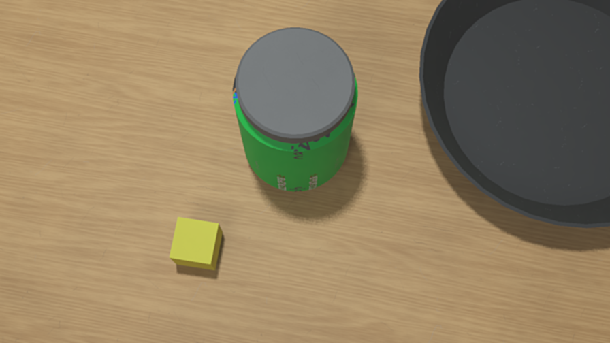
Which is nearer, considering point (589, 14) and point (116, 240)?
point (116, 240)

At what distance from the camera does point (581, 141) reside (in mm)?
620

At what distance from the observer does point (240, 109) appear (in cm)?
50.6

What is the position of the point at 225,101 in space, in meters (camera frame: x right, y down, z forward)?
(-0.067, -0.059, 0.632)

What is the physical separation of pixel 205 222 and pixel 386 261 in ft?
0.479

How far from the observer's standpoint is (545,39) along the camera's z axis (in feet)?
2.118

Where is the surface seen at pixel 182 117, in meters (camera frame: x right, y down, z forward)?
(-0.102, -0.045, 0.628)

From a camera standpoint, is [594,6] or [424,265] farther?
[594,6]

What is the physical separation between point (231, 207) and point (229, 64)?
12.6cm

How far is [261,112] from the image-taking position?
0.488 m

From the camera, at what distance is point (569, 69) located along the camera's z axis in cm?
63.8

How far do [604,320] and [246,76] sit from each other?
33.7 cm

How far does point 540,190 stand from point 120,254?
0.340 m

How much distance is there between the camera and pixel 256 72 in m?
0.496

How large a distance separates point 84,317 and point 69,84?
195mm

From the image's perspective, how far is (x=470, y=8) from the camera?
0.636 meters

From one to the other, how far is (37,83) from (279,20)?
0.212 m

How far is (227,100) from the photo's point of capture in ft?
2.074

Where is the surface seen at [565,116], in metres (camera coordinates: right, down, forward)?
(0.217, -0.046, 0.626)

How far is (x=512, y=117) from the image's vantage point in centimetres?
62.6

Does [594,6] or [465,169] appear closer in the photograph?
[465,169]
